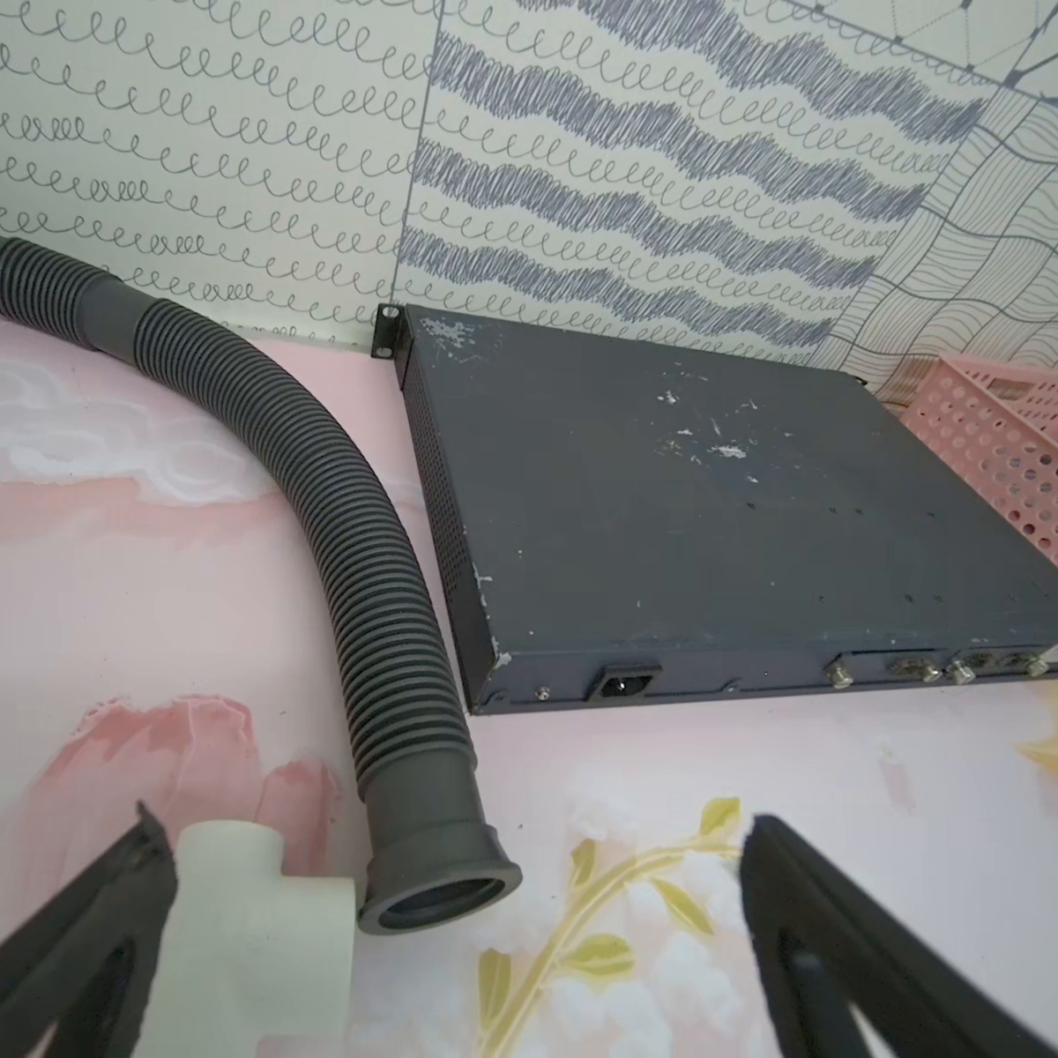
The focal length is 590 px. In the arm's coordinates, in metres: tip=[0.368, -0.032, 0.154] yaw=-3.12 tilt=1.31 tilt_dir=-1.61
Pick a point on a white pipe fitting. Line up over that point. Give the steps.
White pipe fitting: at (259, 935)
Spot straight below the gripper: (354, 1035)
Gap right in the image: about -0.034 m
Gap up in the image: about 0.016 m
Image right, in the arm's axes = (cos(yaw), sin(yaw)) = (cos(-3.12), sin(-3.12)) = (-1.000, -0.022)
Image up, in the arm's axes = (-sin(yaw), cos(yaw)) = (0.022, -1.000)
Move = gap right * image right + gap up * image up = -0.034 * (-1.000, -0.022) + 0.016 * (0.022, -1.000) = (0.034, -0.015) m
Target = tip + move = (0.368, -0.032) + (0.034, -0.015) = (0.402, -0.047) m
Length of the move = sqrt(0.034^2 + (-0.015)^2) = 0.037 m
Lined up to begin with (within 0.02 m)? 0.037 >= 0.02, so no
